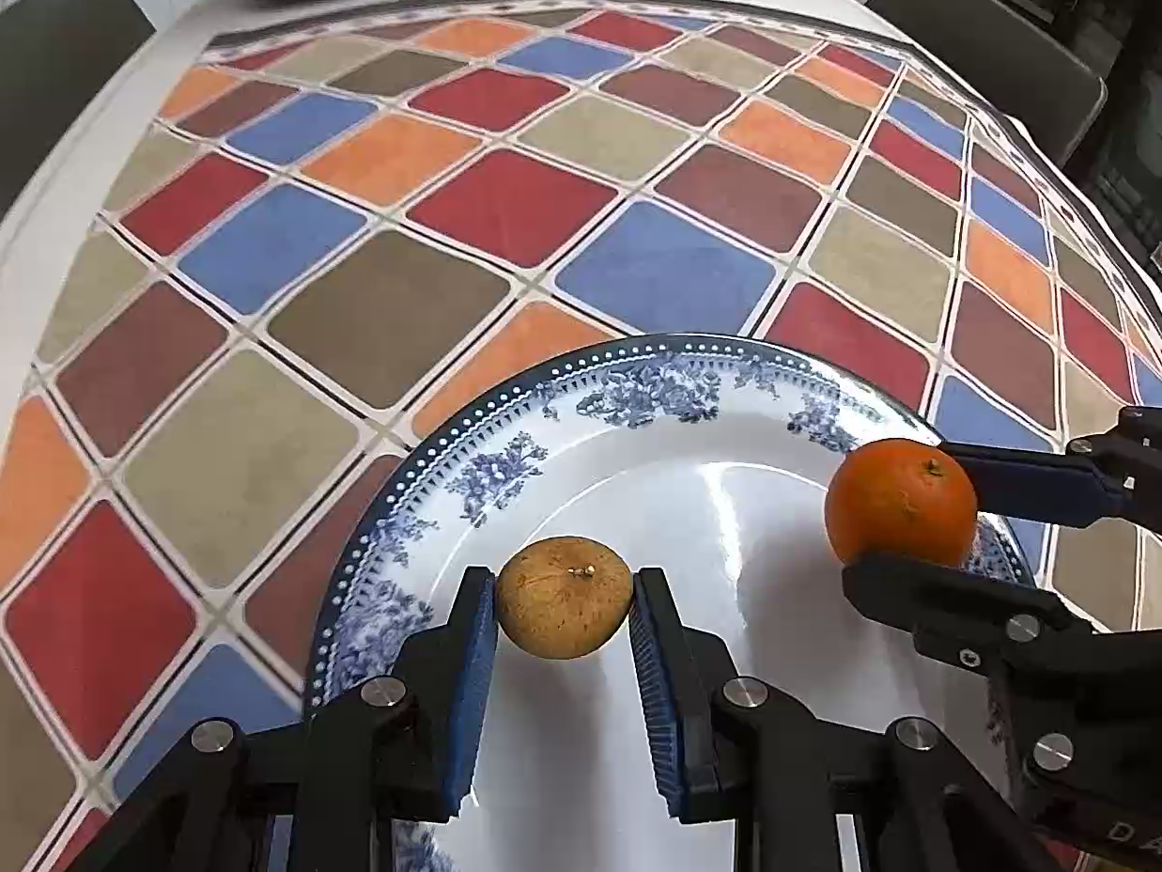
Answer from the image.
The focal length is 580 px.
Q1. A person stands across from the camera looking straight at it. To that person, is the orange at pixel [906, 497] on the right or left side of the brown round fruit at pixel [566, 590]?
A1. Left

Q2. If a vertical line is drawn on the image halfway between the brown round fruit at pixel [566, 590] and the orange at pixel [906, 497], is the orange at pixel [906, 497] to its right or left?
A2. Right

